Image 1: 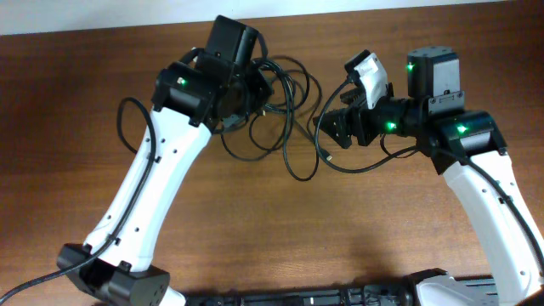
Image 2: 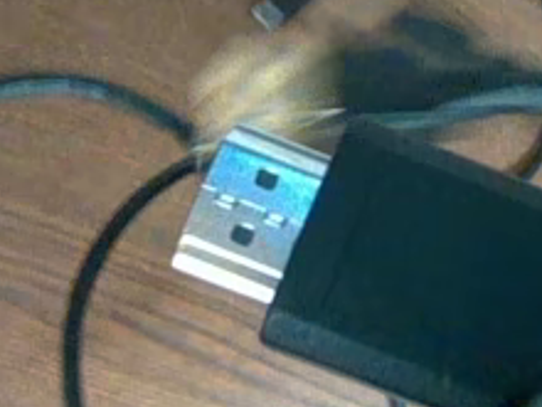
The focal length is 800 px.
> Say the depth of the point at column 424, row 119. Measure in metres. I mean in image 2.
~0.375 m
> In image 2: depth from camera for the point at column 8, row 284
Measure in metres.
~0.333 m
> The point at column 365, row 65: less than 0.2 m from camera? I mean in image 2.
No
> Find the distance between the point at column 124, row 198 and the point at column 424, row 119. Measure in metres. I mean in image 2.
~0.139 m
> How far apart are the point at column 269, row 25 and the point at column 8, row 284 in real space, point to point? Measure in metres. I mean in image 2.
~0.149 m
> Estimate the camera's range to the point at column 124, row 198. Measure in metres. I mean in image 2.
~0.343 m
